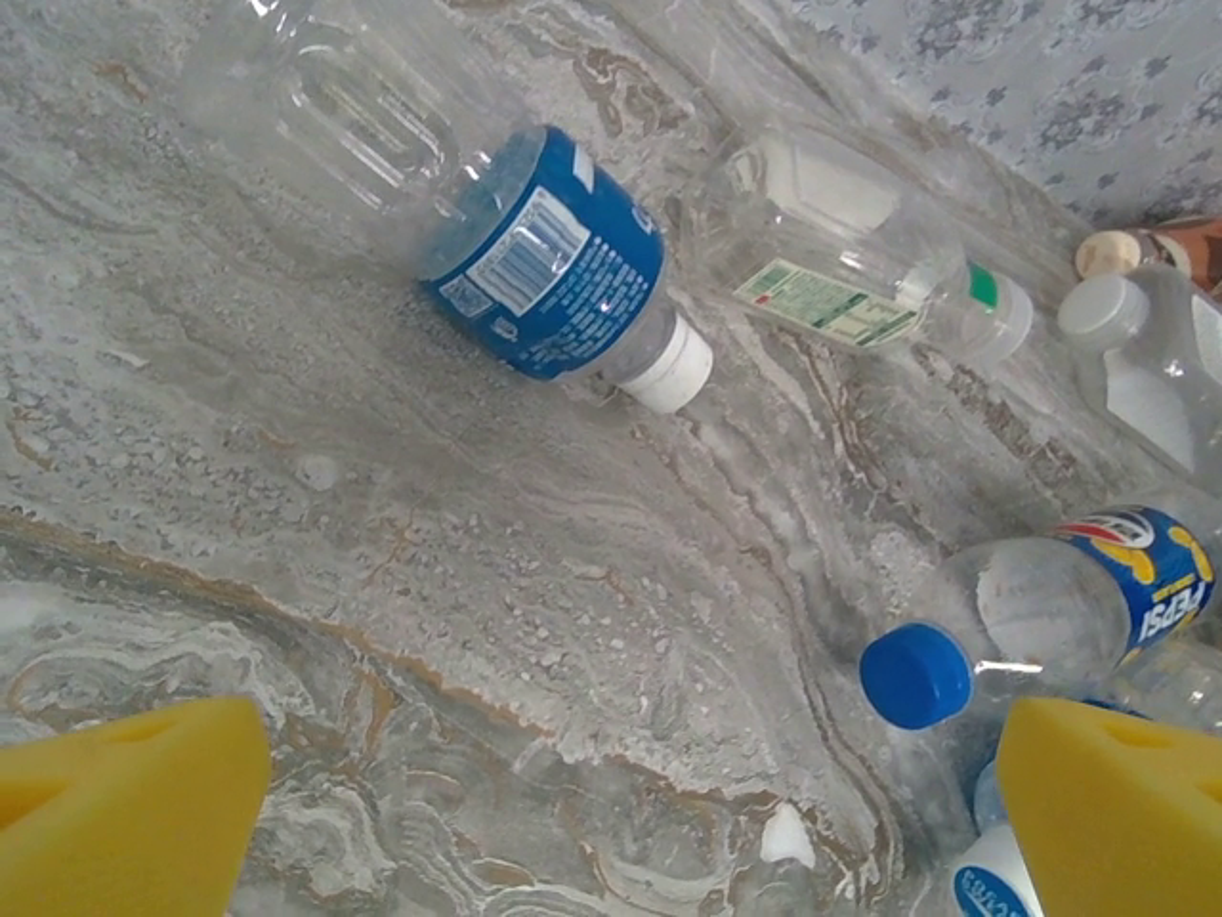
Which is wider in real life, the bottle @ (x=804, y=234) or the green-white label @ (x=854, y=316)?
a) the green-white label
b) the bottle
Answer:
b
In this wrist photo, which way must the bottle be shifted sideways to sit at the horizontal centre?
a) left
b) right
Answer:
a
